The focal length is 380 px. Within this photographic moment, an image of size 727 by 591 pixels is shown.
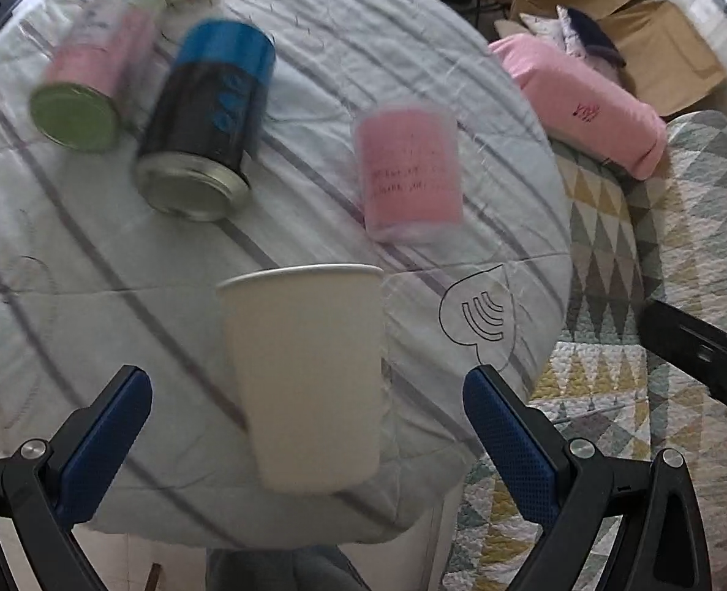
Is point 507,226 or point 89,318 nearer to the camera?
point 89,318

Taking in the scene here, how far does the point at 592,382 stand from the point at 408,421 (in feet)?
2.319

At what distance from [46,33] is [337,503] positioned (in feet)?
1.421

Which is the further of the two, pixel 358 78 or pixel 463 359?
pixel 358 78

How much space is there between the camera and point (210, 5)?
0.237m

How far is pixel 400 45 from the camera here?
0.282m

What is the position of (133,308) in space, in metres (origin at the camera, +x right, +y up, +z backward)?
(-0.120, -0.009, -0.172)

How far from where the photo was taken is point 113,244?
0.175m

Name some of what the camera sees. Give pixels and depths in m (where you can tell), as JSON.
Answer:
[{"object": "round table", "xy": [7, 286], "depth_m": 0.145}, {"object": "blue can", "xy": [207, 113], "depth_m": 0.150}, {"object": "white paper cup", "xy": [306, 376]}, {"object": "pink-green can", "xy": [99, 70], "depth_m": 0.140}, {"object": "pink cup", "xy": [408, 175], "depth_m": 0.185}]

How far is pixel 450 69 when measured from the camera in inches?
11.49

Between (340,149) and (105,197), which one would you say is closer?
(105,197)

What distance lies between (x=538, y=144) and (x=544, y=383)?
50.1 cm

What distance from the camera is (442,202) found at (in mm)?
191

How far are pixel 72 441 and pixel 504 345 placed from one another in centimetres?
23.4

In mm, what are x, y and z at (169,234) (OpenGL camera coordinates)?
(-106, 33, -187)

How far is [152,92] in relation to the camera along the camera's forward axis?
0.202 m

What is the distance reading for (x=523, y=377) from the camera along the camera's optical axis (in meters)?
0.239

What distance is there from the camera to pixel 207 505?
162 millimetres
